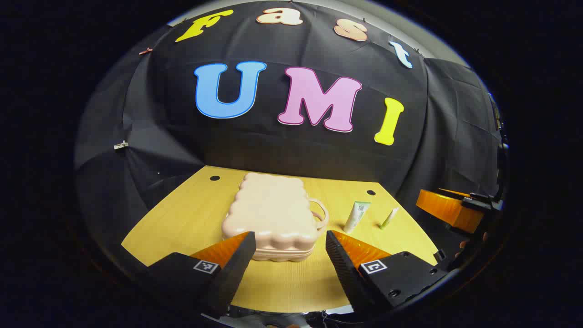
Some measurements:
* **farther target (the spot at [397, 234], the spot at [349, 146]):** The spot at [349, 146]
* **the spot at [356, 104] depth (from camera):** 0.578 meters
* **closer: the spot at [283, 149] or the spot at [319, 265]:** The spot at [319, 265]
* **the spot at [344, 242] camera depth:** 0.110 meters
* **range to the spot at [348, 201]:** 0.645 meters
